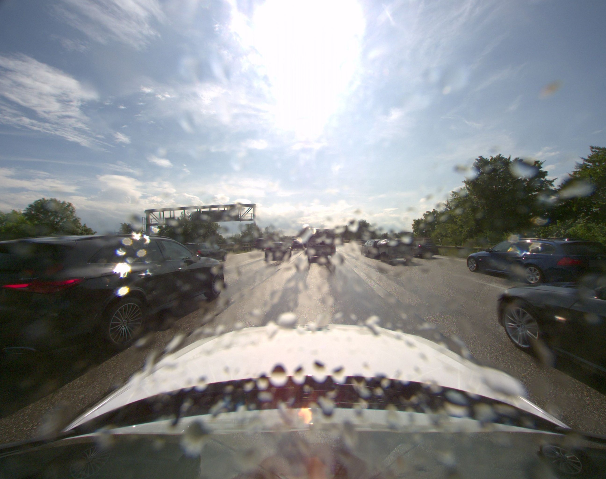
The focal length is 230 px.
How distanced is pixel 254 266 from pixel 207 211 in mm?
32959

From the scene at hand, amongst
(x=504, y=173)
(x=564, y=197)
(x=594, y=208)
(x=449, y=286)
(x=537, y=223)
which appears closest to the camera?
(x=449, y=286)

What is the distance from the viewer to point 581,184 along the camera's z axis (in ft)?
47.3

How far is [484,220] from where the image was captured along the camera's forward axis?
67.0 feet

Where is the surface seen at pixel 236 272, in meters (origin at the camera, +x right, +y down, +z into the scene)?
(-3.34, 1.61, 10.73)

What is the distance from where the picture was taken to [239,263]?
14.9 metres

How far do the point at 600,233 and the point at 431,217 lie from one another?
2713cm

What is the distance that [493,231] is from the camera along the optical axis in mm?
17988

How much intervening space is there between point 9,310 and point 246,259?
1568cm

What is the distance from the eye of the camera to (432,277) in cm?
858

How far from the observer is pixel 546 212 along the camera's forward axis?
18.6 metres

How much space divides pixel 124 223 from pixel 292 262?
5629 centimetres

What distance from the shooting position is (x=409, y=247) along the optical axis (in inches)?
519

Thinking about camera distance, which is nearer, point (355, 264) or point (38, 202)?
point (355, 264)

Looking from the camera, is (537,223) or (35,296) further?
(537,223)

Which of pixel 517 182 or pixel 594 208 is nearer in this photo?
pixel 594 208

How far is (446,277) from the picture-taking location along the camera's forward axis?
8422 mm

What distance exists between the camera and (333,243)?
1646 cm

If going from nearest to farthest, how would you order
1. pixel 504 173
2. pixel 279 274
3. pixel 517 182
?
pixel 279 274, pixel 517 182, pixel 504 173

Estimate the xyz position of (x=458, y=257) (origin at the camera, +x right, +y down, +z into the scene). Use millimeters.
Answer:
(10830, 1394, 16192)

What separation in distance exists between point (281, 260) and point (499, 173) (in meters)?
19.8

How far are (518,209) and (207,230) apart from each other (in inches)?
2887

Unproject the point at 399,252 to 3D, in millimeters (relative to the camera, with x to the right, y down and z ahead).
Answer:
(5282, 836, 12936)
